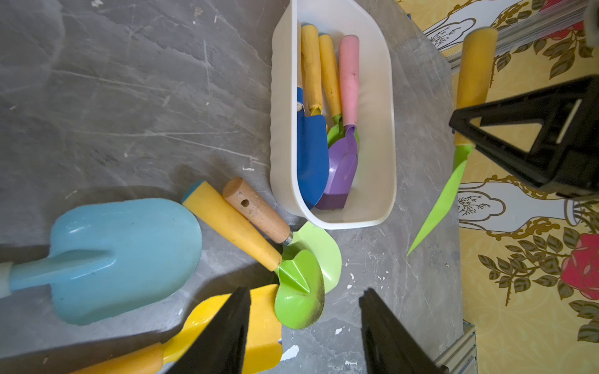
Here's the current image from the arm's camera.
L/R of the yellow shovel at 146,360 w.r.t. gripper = left
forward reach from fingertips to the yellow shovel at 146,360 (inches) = 0.6
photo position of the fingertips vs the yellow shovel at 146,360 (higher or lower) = higher
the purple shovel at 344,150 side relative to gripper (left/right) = right
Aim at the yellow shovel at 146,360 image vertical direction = down
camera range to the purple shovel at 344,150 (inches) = 9.7
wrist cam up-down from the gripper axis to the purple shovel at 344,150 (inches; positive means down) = -0.3
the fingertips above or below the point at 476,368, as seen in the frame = above
